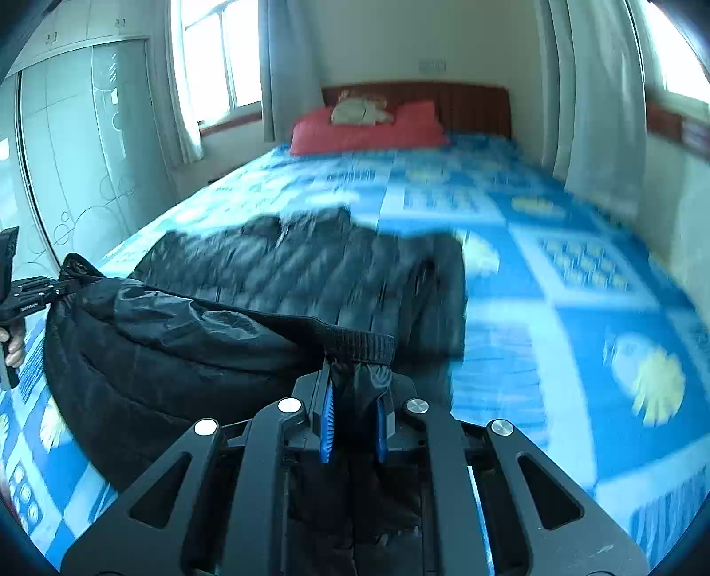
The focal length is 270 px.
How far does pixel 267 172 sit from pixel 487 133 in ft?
3.812

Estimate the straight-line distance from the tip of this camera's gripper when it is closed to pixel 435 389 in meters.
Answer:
0.097

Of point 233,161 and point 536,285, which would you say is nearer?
point 536,285

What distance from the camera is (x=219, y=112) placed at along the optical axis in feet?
5.323

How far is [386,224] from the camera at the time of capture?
1.484ft

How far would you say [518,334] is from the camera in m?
0.240

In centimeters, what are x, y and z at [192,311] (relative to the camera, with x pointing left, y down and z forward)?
(10.3, 1.5, 15.2)

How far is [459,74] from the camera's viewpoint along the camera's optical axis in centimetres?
111.5

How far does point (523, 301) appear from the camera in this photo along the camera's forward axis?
0.903ft

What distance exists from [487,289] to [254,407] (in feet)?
0.916

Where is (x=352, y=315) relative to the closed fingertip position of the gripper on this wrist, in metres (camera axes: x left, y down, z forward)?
(0.005, -0.012, 0.118)

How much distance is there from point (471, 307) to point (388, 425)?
9.51 inches

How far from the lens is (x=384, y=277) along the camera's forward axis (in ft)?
0.945

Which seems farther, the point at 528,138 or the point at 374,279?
the point at 528,138

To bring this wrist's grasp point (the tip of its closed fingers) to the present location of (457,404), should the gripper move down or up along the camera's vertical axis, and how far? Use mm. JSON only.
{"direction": "down", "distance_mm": 57}

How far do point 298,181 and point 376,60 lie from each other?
3.681 ft

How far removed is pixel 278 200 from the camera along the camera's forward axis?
0.625 metres

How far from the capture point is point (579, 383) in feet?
0.585

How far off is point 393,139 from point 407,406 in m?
1.230

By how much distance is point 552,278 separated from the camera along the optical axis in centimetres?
29.9

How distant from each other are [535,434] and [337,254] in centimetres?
28.9

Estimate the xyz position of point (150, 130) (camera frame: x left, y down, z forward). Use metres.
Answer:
(1.776, -1.362, 1.579)

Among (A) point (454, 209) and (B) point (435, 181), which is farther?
(B) point (435, 181)

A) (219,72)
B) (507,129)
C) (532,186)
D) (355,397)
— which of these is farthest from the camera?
(219,72)

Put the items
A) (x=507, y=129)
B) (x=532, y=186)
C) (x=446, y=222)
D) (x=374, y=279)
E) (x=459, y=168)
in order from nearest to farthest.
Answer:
(x=374, y=279)
(x=446, y=222)
(x=532, y=186)
(x=459, y=168)
(x=507, y=129)

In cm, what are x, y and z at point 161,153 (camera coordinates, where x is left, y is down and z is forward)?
(173.3, -120.1, 177.3)

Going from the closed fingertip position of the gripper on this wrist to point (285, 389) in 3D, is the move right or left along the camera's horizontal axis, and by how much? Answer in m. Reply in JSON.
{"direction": "left", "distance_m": 0.036}
